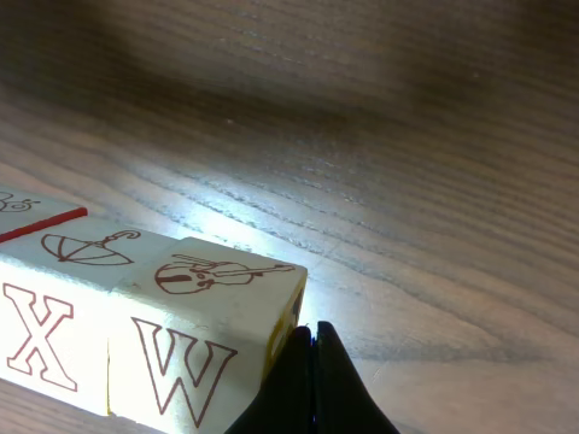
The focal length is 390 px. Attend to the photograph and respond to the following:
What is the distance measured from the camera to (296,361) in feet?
0.244

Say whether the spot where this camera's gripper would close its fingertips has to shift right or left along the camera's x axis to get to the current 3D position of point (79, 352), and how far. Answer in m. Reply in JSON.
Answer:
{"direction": "left", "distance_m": 0.049}

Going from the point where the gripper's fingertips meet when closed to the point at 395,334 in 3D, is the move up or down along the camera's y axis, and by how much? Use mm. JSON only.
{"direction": "down", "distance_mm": 19}

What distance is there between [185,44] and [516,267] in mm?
166

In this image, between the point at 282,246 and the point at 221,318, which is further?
the point at 282,246

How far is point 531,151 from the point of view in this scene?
15.0 centimetres

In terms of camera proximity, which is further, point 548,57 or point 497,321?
point 497,321

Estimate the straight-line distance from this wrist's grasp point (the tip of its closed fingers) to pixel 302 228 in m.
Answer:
0.082

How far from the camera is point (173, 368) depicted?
8.2 centimetres

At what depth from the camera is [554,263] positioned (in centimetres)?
15.9

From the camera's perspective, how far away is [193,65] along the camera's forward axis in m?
0.161

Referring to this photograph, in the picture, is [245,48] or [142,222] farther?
[142,222]

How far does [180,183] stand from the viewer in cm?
17.4

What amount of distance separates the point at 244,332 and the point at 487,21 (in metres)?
0.142

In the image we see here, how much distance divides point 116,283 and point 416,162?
0.121m

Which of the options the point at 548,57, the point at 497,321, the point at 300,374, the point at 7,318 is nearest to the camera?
the point at 300,374

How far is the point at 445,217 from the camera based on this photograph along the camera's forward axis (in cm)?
16.1

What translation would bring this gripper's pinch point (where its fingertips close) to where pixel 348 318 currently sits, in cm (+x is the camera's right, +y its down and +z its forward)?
(2.4, 1.2, 8.3)

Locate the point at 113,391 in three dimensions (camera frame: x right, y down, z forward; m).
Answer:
(-0.039, 0.039, 0.087)

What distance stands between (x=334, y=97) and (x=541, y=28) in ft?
0.261

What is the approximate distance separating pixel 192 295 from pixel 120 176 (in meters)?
0.113

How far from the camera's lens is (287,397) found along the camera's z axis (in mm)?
63

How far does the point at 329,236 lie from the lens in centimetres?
17.0

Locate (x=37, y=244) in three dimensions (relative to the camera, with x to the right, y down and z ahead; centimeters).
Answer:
(-6.2, 0.7, 9.8)

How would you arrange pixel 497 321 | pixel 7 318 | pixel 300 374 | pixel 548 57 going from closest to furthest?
1. pixel 300 374
2. pixel 7 318
3. pixel 548 57
4. pixel 497 321

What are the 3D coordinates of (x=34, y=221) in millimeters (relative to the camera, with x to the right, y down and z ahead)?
(-68, 1, 105)

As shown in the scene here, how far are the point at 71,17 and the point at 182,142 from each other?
68mm
